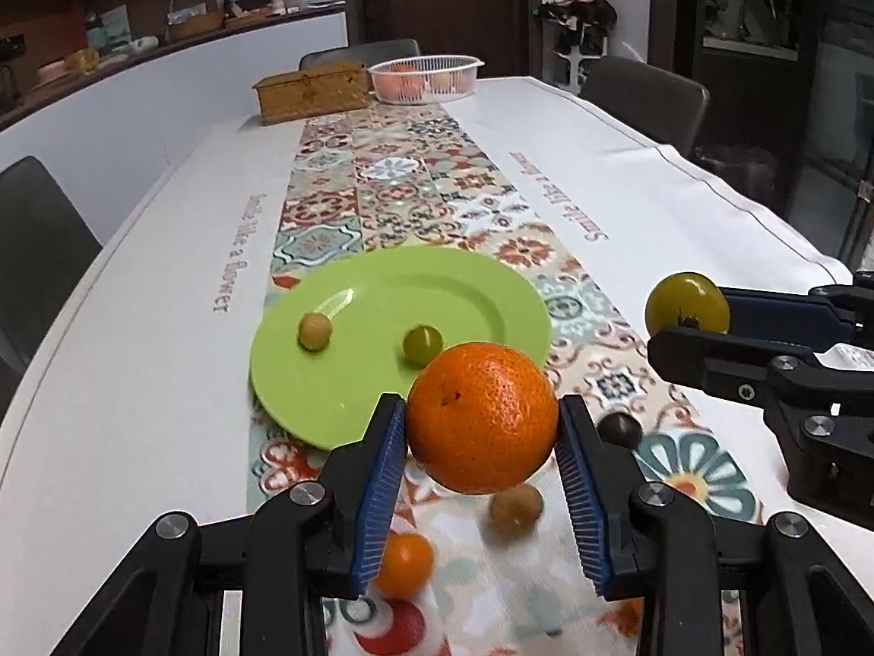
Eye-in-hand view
Prompt: Tell me the distance between the large orange located at (479, 407) and the wooden box located at (331, 88).
Response: ~1.003 metres

Prompt: Looking at the large orange located at (479, 407), how wide is it?
Response: ~0.038 metres

Prompt: When you look at this photo, can you tell me which of the two, the wooden box located at (331, 88) or the green plate located at (323, 397), is positioned farther away from the camera that took it?
Response: The wooden box

Prompt: Need depth of the large orange located at (479, 407) from the camera.
Response: ~0.109 metres

